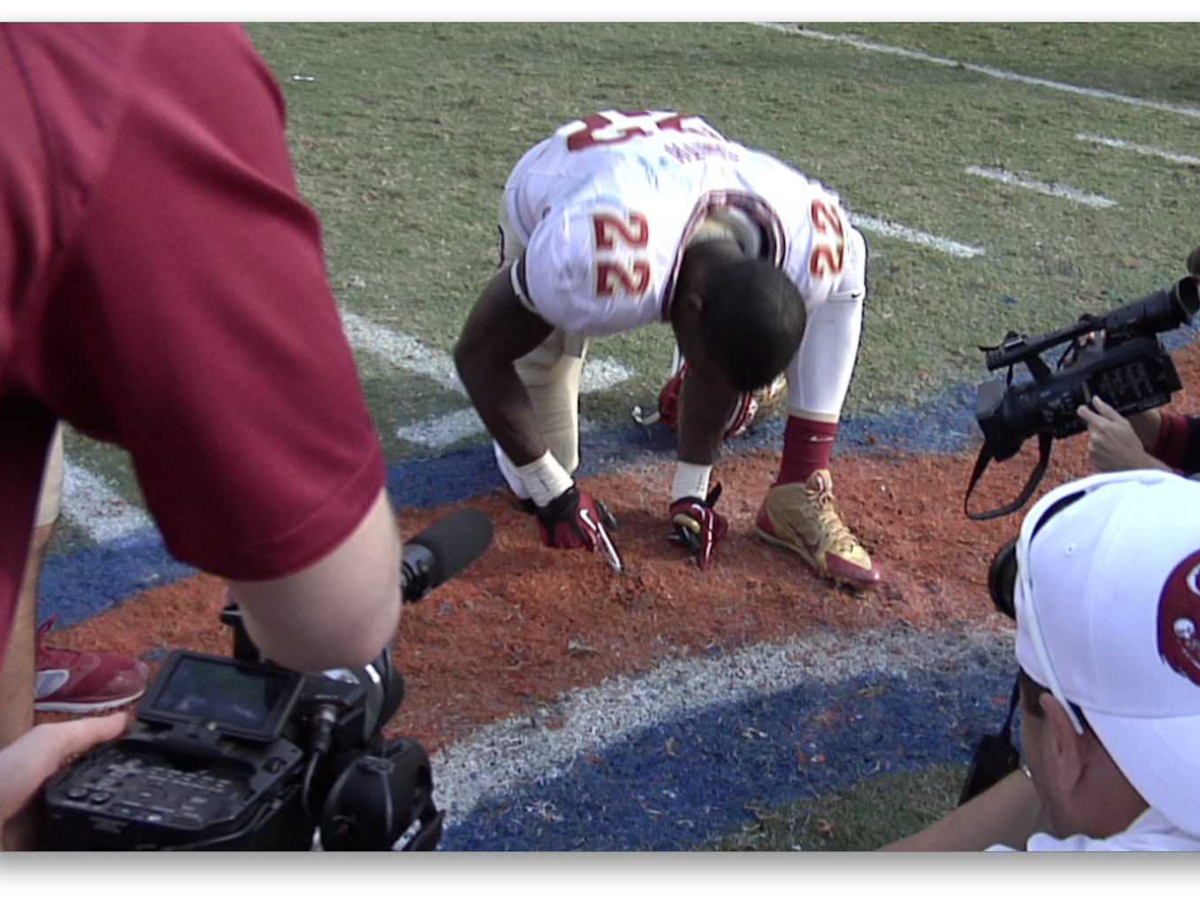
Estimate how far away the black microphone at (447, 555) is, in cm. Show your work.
Edge pixels: (401, 585), (493, 524)
Actual span parallel to the image plane ≈ 14.9 cm
Apparent span = √((493 - 401)² + (585 - 524)²) = 110 px
Focal length ≈ 1230 px
Distance from the camera = focal length × actual span / apparent span = 1230 × 14.9 / 110 = 166.6 cm
